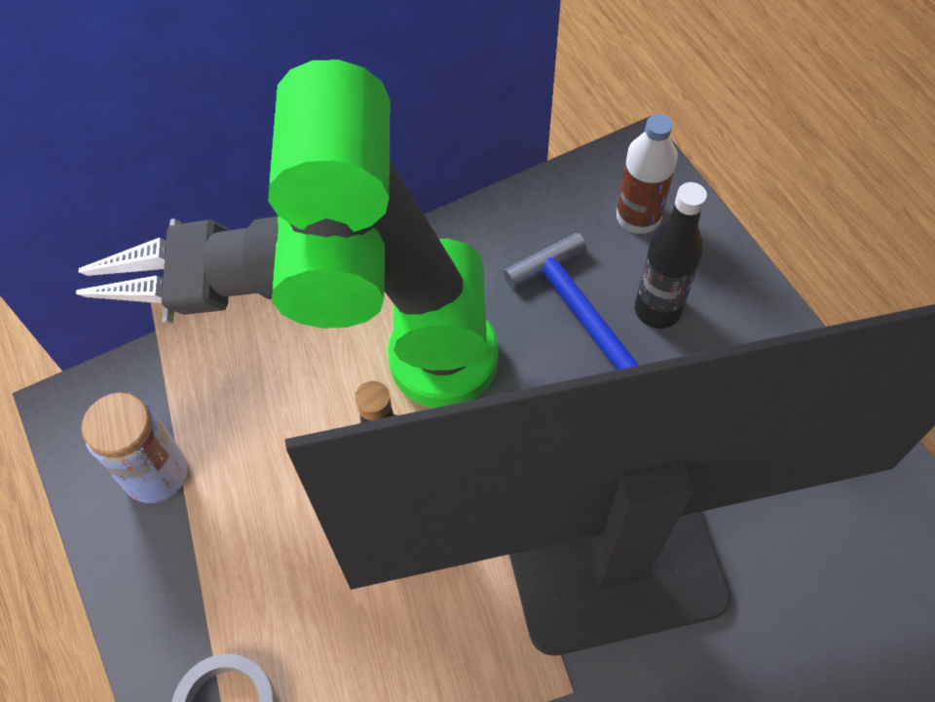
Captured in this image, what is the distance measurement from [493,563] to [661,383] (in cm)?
46.1

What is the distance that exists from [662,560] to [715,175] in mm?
1403

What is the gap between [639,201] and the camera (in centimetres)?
122.5

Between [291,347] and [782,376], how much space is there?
2.191 feet

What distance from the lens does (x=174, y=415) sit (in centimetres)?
116.5

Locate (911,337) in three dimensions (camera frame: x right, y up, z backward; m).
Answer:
(0.320, 0.009, -0.703)

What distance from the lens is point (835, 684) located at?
100.6 centimetres

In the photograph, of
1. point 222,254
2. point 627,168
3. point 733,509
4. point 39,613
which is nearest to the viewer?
point 222,254

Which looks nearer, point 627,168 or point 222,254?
point 222,254

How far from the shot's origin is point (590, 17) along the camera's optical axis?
2514 mm

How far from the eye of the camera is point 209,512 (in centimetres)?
110.6

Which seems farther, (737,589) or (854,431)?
(737,589)

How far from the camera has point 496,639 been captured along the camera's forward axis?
1.03m

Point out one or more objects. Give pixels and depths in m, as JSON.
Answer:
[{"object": "bottle", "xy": [647, 176], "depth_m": 1.182}]

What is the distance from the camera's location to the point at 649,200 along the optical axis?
1220 mm

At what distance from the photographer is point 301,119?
0.80 meters

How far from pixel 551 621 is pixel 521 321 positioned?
1.233ft

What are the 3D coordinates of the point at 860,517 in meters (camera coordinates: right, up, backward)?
(0.440, -0.186, -1.092)
